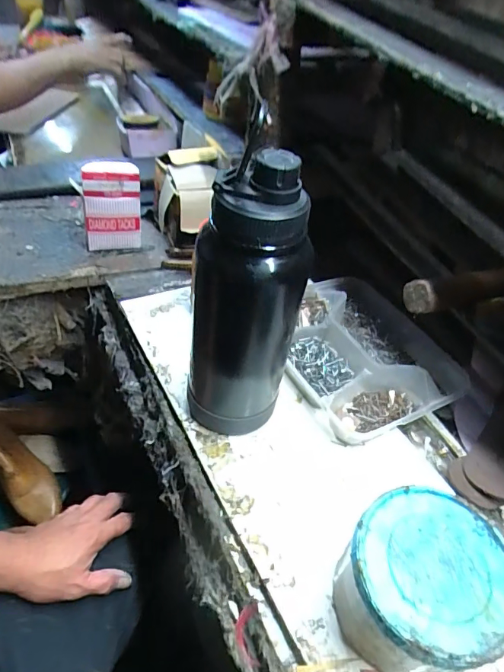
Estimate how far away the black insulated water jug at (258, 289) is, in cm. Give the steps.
Endpoints: (282, 148), (207, 428)
Physical size: about 23.5 cm
Size in pixels = sqrt((282 - 207)^2 + (428 - 148)^2) = 290 px
Focal length: about 440 px
Depth = focal length * physical size / size in pixels = 440 * 23.5 / 290 = 35.7 cm
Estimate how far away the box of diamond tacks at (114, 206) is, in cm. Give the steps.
Endpoints: (109, 160), (114, 250)
Physical size: about 12.8 cm
Size in pixels = sqrt((114 - 109)^2 + (250 - 160)^2) = 90 px
Depth = focal length * physical size / size in pixels = 440 * 12.8 / 90 = 62.6 cm
